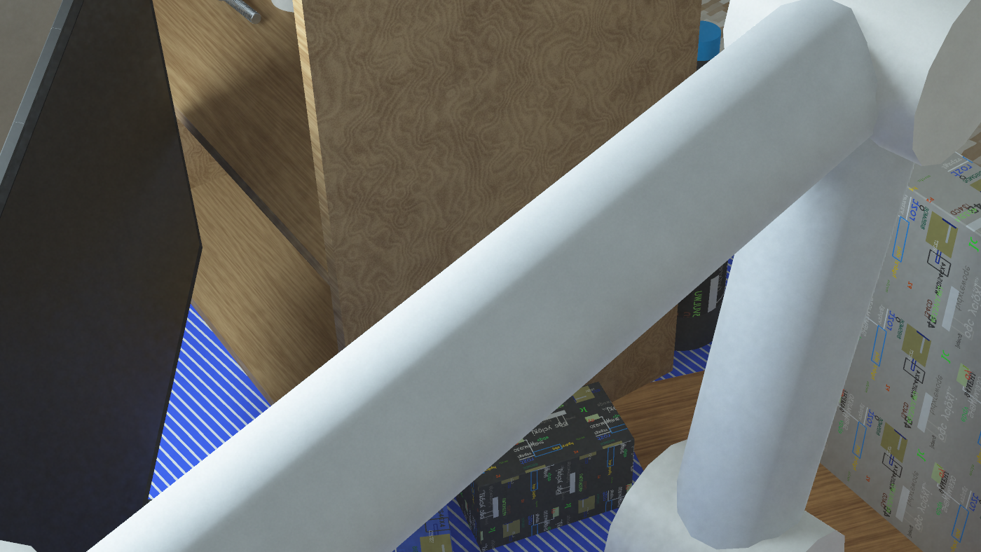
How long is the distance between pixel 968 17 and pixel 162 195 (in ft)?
1.93

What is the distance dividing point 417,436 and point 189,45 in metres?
0.68

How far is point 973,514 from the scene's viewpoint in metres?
1.05

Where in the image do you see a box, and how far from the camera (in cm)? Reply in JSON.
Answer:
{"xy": [553, 473], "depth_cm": 110.2}

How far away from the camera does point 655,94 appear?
1057 millimetres

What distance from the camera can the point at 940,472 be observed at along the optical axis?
1063mm

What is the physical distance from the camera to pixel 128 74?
3.200 ft

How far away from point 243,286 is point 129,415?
0.40 meters

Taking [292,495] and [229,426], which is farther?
[229,426]

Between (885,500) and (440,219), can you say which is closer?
(440,219)

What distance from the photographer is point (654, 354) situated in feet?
4.07

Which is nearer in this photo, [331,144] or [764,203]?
[764,203]

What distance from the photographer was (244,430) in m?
0.62

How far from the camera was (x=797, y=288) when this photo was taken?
815 millimetres

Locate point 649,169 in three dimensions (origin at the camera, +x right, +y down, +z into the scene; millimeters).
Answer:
(72, -48, 674)

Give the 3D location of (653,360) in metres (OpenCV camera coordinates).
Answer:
(0.137, 0.071, 1.245)

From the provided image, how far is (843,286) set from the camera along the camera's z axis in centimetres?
81.4

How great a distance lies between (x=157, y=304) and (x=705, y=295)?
46.7 cm
